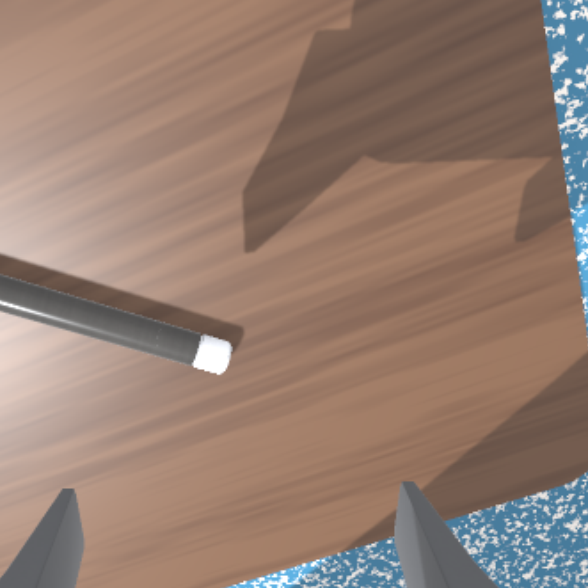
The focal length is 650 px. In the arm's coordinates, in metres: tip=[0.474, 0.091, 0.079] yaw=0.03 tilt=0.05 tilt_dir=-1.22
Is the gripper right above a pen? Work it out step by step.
Pen: pixel (71, 313)
Spot straight below the gripper: (230, 344)
Gap right in the picture: about -0.044 m
Gap up in the picture: about 0.016 m
Picture right, in the arm's axes = (cos(yaw), sin(yaw)) = (cos(0.03), sin(0.03)) = (1.000, 0.030)
Picture up, in the arm's axes = (-sin(yaw), cos(yaw)) = (-0.030, 1.000)
Move = gap right * picture right + gap up * picture up = -0.044 * (1.000, 0.030) + 0.016 * (-0.030, 1.000) = (-0.044, 0.015) m
New position = tip + move = (0.474, 0.091) + (-0.044, 0.015) = (0.430, 0.106) m
Distance to move = sqrt((-0.044)^2 + 0.015^2) = 0.046 m
Lined up (within 0.02 m)? 0.046 >= 0.02, so no
